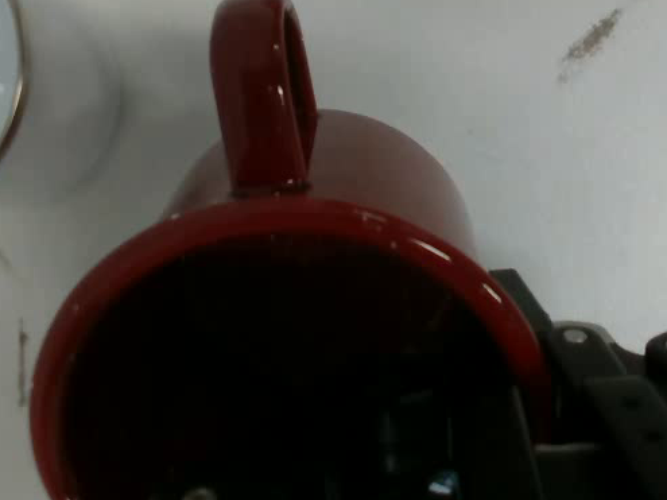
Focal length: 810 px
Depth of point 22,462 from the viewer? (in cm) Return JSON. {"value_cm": 29.1}
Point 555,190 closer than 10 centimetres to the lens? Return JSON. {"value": false}
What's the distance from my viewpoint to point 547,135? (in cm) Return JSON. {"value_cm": 26.5}
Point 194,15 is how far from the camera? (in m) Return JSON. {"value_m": 0.270}
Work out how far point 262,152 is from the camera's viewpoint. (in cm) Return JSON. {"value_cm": 13.8}
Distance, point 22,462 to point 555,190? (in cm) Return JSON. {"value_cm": 20.5}
